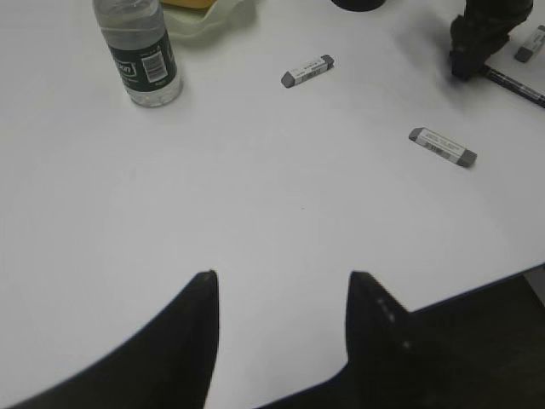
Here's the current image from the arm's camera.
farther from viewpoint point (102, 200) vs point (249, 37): point (249, 37)
